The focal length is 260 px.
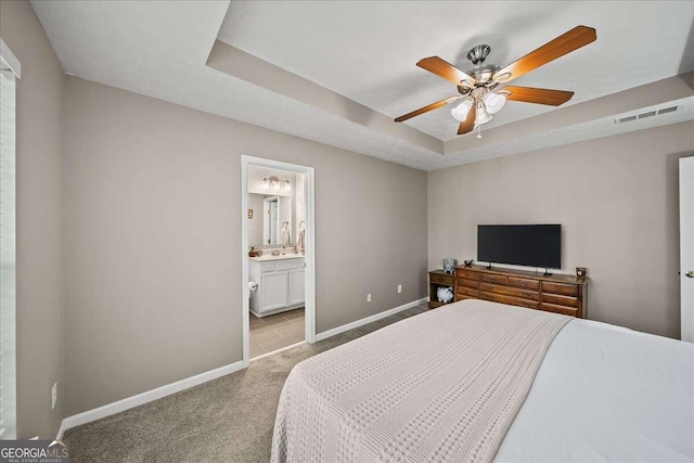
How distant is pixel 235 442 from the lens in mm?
1690

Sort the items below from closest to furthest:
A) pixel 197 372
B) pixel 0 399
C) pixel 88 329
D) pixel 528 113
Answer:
pixel 0 399 < pixel 88 329 < pixel 197 372 < pixel 528 113

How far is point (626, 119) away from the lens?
2.55 metres

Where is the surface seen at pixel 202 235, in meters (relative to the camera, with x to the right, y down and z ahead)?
(-1.29, 0.04, 2.34)

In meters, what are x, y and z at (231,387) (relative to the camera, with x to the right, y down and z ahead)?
(-1.00, 1.35, 2.28)

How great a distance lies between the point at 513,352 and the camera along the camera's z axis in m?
1.46

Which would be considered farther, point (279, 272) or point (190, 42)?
point (279, 272)

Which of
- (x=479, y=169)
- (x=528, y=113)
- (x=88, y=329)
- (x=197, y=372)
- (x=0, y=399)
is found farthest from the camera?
(x=479, y=169)

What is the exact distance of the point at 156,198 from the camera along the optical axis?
2111 mm

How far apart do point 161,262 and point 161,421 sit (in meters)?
1.14

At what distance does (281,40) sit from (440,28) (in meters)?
1.03

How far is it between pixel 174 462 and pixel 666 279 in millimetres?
4516

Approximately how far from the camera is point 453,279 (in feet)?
12.9

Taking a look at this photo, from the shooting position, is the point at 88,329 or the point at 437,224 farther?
the point at 437,224

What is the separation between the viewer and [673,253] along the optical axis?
265 cm

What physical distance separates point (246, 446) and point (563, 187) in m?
4.20

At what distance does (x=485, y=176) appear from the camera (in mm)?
3977

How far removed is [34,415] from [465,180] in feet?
15.8

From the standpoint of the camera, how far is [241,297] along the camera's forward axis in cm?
258

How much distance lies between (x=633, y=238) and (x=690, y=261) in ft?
1.59

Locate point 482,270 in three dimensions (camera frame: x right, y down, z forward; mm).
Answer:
(1862, 538, 3629)

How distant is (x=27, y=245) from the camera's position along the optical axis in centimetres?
129

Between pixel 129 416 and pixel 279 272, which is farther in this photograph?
pixel 279 272
